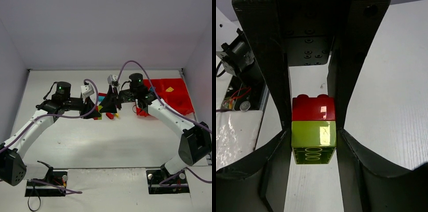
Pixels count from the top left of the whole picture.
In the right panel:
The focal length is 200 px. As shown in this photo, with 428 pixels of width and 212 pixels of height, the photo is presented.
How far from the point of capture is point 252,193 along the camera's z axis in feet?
0.192

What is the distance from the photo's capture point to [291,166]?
0.407m

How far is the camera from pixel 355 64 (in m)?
0.137

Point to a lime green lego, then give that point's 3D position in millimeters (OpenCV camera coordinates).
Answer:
(313, 134), at (-6, 20, 143)

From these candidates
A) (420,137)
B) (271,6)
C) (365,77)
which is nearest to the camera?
(271,6)

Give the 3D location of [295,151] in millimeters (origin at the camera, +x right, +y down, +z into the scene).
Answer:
(-19, 33, 149)

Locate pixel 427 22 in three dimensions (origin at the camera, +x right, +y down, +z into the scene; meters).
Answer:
(0.274, -0.218, 0.532)

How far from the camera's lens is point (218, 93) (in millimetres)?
560

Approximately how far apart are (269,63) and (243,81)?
42.2 centimetres

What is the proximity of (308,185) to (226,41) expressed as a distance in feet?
1.090

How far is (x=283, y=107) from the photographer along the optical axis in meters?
0.148

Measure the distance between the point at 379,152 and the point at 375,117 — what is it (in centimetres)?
7.3

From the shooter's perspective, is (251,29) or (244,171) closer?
(244,171)

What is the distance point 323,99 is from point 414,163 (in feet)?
0.935

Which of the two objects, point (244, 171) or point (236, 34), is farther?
point (236, 34)

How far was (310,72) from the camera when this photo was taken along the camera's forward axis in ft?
1.727

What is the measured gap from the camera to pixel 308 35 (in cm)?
14.4

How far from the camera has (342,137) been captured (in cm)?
12.1
